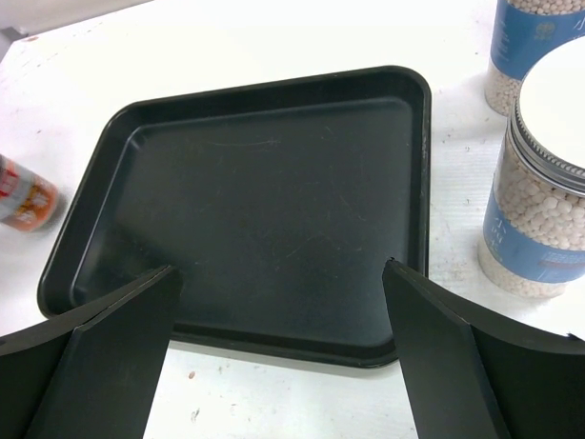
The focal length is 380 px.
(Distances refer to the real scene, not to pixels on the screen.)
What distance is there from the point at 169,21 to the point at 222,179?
303 mm

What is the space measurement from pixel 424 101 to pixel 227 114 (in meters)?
0.198

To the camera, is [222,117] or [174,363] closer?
[174,363]

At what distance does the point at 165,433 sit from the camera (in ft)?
0.886

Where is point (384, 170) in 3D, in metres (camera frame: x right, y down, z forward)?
(0.074, -0.039, 0.301)

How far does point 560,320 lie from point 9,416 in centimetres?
26.1

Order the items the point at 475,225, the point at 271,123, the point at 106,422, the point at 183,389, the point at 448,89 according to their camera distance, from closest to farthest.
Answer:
1. the point at 106,422
2. the point at 475,225
3. the point at 183,389
4. the point at 448,89
5. the point at 271,123

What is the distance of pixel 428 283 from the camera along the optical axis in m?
0.114

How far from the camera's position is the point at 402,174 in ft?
0.967

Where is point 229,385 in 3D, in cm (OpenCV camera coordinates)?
(-4.6, 12.1, 27.0)

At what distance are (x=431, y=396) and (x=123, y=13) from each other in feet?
2.183

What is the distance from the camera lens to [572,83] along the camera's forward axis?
0.398 feet

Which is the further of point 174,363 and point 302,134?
point 302,134

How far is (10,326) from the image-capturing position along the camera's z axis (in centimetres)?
36.8

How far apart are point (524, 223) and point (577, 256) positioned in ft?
0.095

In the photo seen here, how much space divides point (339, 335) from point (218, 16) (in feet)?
1.388

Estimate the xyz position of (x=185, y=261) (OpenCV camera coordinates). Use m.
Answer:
(-0.094, 0.037, 0.329)

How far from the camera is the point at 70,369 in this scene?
77 millimetres

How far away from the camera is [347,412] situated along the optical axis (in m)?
0.236

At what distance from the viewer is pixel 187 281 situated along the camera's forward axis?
319 millimetres

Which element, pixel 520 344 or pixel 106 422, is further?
pixel 106 422

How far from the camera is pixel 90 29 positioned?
58.7 cm

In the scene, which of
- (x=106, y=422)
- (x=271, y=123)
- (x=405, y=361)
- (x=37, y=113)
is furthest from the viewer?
(x=37, y=113)
